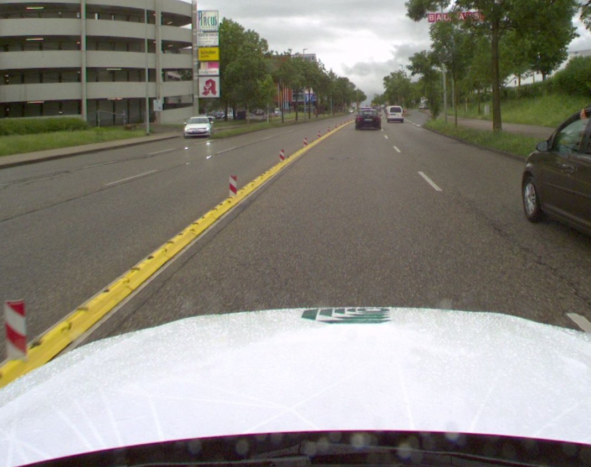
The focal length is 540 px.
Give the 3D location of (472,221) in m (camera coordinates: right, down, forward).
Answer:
(2.38, -0.16, 7.13)

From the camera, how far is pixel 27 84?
47.3m

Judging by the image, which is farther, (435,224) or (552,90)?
(552,90)

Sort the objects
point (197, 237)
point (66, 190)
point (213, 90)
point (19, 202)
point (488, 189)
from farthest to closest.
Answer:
1. point (213, 90)
2. point (66, 190)
3. point (19, 202)
4. point (488, 189)
5. point (197, 237)

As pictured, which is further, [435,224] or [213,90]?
[213,90]

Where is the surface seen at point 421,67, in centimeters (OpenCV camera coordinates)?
(987, -1249, 3934)

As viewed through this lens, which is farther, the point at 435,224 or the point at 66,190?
the point at 66,190

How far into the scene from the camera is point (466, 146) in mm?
20691

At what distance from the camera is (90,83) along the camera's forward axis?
4883cm

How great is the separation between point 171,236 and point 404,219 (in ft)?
9.93

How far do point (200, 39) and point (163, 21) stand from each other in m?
9.29

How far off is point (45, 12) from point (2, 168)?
38.6m

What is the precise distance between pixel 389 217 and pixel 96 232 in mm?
3887

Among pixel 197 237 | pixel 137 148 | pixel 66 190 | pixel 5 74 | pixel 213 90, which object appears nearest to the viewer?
pixel 197 237

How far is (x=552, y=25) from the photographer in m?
21.1

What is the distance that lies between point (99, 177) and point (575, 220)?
12.0 m

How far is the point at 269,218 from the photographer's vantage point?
7.70 meters

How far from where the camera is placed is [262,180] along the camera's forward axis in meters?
11.4

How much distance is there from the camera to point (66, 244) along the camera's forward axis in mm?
6885

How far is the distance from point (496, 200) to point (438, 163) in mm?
5626

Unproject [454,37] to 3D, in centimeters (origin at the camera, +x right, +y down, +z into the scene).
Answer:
(943, -1119, 2930)

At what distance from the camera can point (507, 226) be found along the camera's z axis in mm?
6840

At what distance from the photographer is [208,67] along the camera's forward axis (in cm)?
5910
